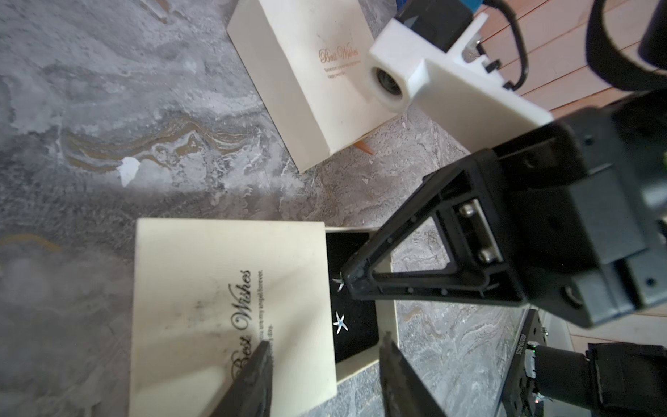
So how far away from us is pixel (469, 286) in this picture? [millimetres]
The camera is 113 millimetres from pixel (469, 286).
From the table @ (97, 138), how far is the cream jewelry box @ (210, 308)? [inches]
approx 3.3 inches
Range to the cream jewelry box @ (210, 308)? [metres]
Approximately 0.086 metres.
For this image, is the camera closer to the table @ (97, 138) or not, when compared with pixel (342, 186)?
yes
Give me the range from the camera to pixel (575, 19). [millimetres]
Roughly 462 millimetres.
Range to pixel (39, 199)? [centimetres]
Pixel (39, 199) sits about 8.7 centimetres away.
